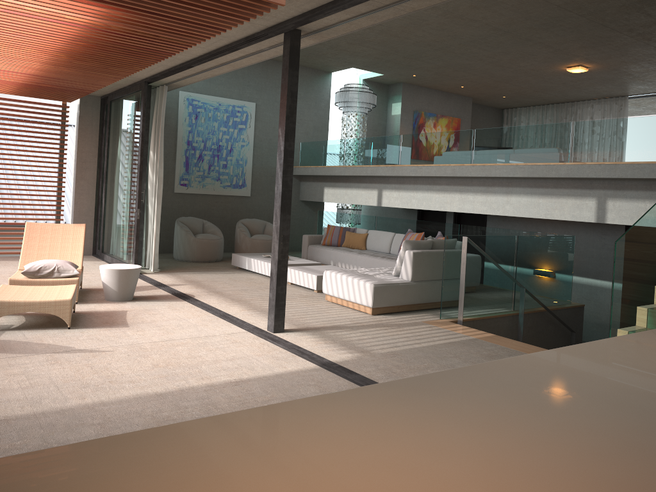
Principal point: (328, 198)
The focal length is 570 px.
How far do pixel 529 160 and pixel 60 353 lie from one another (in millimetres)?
6479

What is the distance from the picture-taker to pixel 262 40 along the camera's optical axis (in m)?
5.78

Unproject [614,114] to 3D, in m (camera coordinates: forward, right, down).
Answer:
(14.54, 7.35, -2.16)

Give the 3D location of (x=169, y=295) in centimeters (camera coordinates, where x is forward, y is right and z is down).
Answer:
(714, -200, 123)

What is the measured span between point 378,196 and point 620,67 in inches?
224

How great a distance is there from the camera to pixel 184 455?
3.21ft

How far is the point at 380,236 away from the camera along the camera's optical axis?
10184 mm

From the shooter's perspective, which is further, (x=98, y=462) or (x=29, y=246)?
(x=29, y=246)

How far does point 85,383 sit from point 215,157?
27.3 ft

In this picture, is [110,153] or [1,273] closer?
[1,273]

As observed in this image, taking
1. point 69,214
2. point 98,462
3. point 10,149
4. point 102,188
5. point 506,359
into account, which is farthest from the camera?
point 69,214

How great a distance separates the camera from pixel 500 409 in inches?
50.7

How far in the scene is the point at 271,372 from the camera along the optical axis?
14.2 feet

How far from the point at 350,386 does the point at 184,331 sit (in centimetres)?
201

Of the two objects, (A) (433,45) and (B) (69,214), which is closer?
(A) (433,45)

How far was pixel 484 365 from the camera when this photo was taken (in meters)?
1.63

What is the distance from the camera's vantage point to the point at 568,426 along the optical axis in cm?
120

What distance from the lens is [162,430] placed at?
107 cm

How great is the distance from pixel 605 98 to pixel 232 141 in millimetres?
9751

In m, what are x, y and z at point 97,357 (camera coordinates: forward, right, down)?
(4.45, -1.81, 1.25)

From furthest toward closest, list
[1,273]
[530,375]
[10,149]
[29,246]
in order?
[10,149] → [1,273] → [29,246] → [530,375]

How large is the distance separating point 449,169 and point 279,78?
5248 millimetres

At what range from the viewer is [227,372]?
428 centimetres
